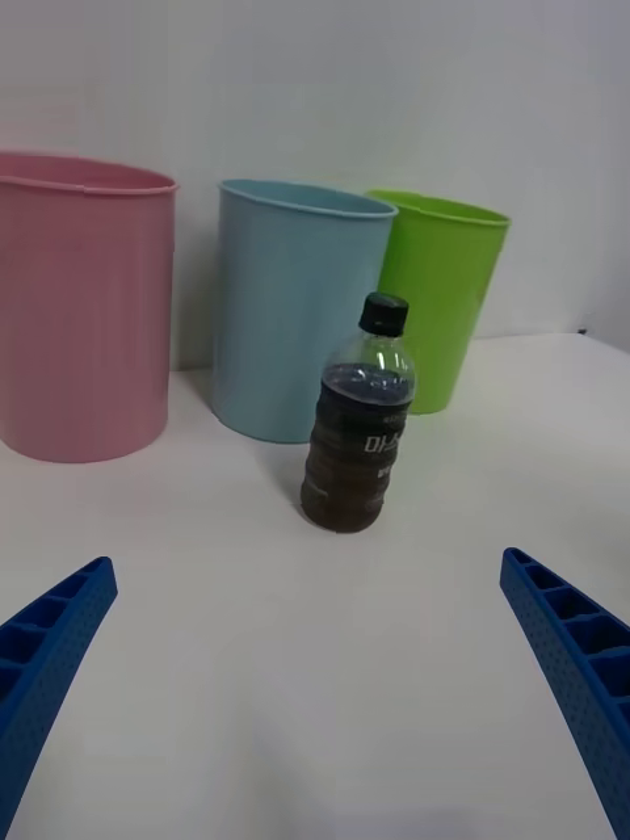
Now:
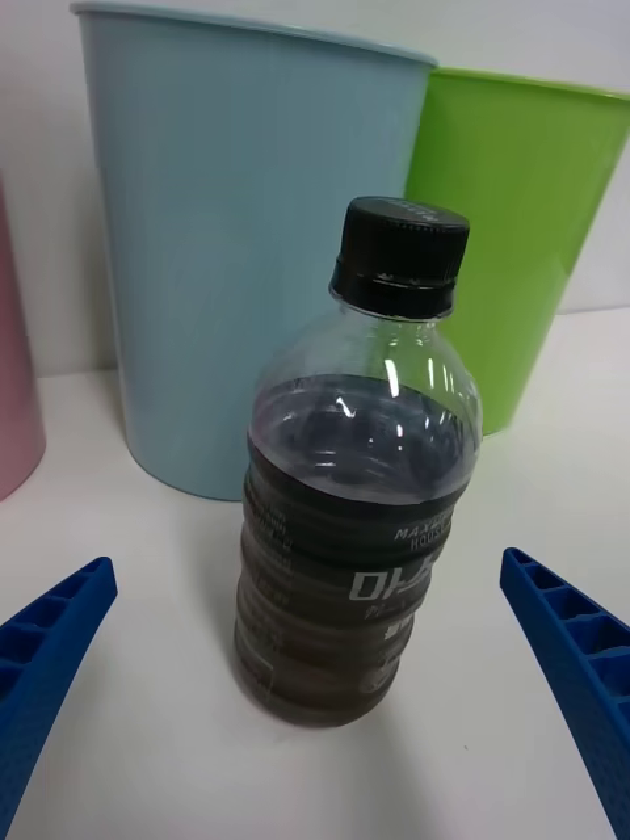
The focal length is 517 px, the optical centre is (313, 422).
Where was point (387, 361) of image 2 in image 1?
[379, 353]
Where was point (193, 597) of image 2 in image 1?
[273, 485]
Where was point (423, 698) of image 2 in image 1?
[395, 524]
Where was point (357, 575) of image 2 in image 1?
[368, 438]
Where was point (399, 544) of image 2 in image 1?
[385, 424]
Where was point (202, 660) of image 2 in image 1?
[285, 508]
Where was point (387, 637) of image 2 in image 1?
[379, 476]
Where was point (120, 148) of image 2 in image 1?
[243, 254]
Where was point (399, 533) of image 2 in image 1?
[385, 419]
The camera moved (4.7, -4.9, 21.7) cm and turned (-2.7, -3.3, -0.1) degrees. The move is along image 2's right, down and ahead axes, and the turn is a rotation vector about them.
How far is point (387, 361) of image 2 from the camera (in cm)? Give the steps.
Same point in image 1: (379, 353)
Lens distortion: small
Corrected for the turn = (379, 353) rotated by (2.7, 3.3, 0.1) degrees = (410, 327)
Shift in y = 327 − 361 = -34 px
Pixels from centre = 327 − 422 = -95 px
Depth = (focal length × move down − pixels from centre × move ahead) ÷ shift = (517 × (-4.9) − (-95) × 21.7) ÷ (-34) = (-2533.3 − (-2061.5)) ÷ (-34) = -471.8 ÷ (-34) = 13.9 cm
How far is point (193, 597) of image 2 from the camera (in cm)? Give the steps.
Same point in image 1: (273, 485)
Lens distortion: small
Corrected for the turn = (273, 485) rotated by (2.7, 3.3, 0.1) degrees = (303, 460)
Shift in y = 460 − 597 = -137 px
Pixels from centre = 460 − 422 = 38 px
Depth = (focal length × move down − pixels from centre × move ahead) ÷ shift = (517 × (-4.9) − 38 × 21.7) ÷ (-137) = (-2533.3 − 824.6) ÷ (-137) = -3357.9 ÷ (-137) = 24.5 cm
